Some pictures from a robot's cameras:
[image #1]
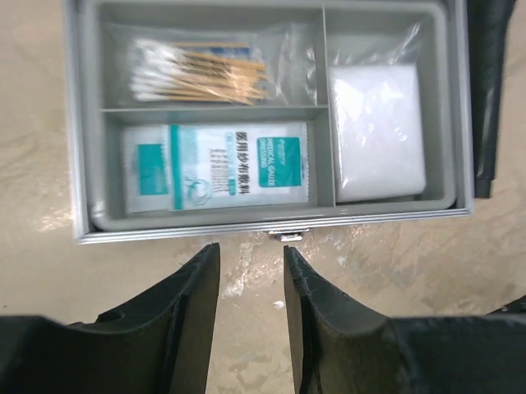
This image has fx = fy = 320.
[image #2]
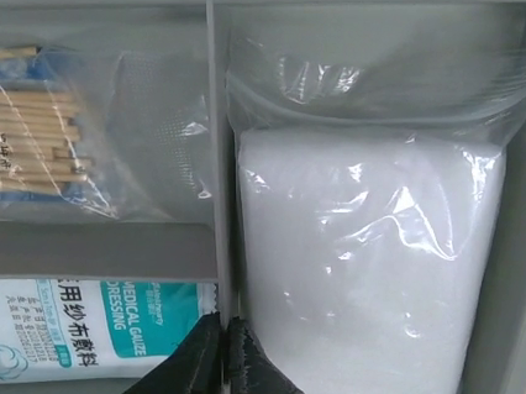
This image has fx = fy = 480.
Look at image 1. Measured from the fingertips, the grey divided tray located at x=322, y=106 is 4.6 inches away.
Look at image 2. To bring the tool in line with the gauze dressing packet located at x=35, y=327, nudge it left.
